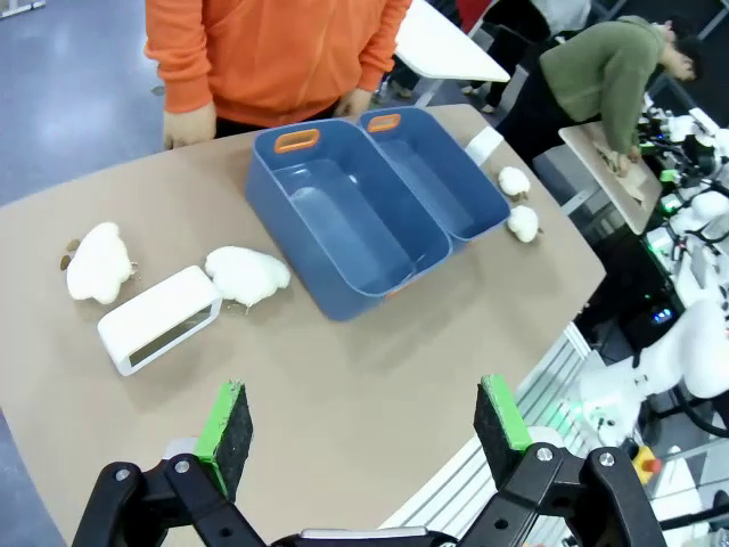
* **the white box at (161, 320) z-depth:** 38.3 centimetres
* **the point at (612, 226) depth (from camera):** 285.3 centimetres
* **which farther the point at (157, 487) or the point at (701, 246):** the point at (701, 246)
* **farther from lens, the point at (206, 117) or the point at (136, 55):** the point at (136, 55)
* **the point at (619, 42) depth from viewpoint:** 99.4 centimetres
